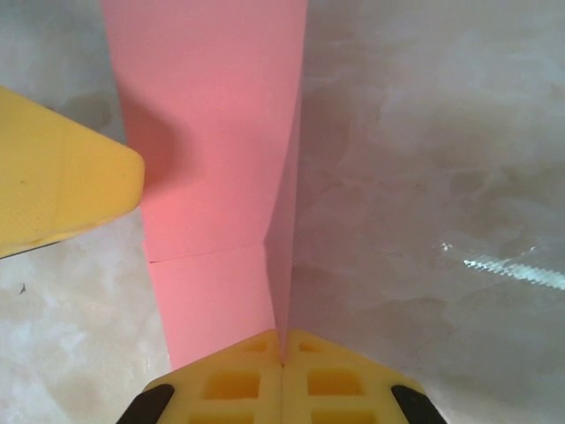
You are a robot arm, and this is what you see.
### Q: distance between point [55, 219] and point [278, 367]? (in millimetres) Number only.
58

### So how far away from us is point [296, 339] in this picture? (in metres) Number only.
0.083

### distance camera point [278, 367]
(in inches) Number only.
2.7

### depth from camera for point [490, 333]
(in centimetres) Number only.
10.4

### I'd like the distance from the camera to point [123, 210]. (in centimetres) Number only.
8.3

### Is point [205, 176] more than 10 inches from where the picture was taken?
No

